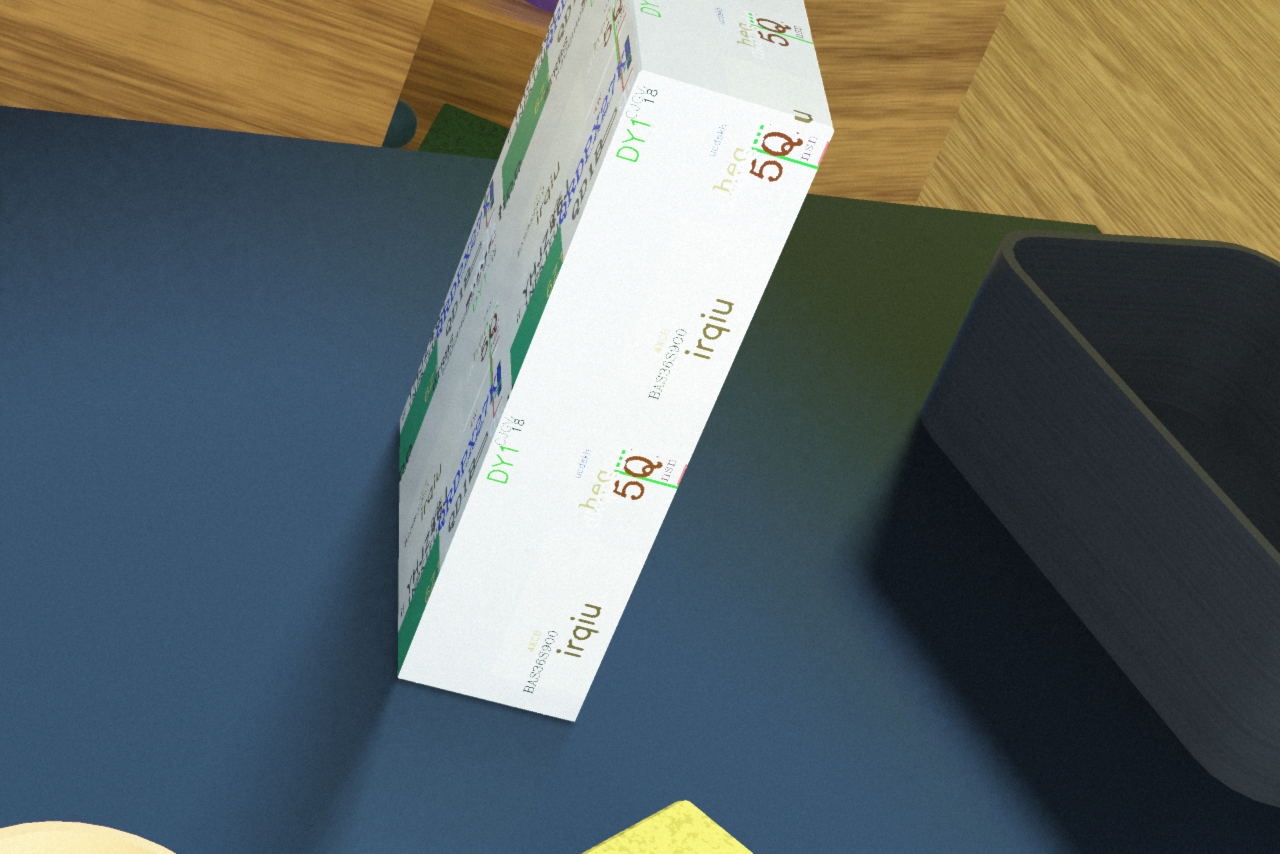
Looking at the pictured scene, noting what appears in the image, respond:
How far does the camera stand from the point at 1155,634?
1124mm

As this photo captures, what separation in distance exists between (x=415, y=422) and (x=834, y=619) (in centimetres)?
16.0

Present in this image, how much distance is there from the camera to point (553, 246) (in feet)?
3.036

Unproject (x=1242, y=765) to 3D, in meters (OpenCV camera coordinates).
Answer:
(0.207, 0.116, 1.095)

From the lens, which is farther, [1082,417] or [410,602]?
[1082,417]

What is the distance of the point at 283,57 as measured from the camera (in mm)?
2408

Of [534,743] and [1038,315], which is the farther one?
[1038,315]

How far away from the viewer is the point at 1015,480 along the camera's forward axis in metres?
1.189

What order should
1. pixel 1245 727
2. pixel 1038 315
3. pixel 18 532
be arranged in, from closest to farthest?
1. pixel 18 532
2. pixel 1245 727
3. pixel 1038 315

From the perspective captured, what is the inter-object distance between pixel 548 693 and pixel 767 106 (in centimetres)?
21.2

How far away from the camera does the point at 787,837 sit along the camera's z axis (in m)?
0.987

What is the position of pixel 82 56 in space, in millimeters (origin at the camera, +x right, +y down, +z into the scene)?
(-421, -280, 2409)

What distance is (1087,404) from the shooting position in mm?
1156

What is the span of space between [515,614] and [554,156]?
14.0 cm

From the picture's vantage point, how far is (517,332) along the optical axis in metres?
0.944

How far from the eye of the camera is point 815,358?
125.1 centimetres

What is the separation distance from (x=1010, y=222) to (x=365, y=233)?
0.344 metres
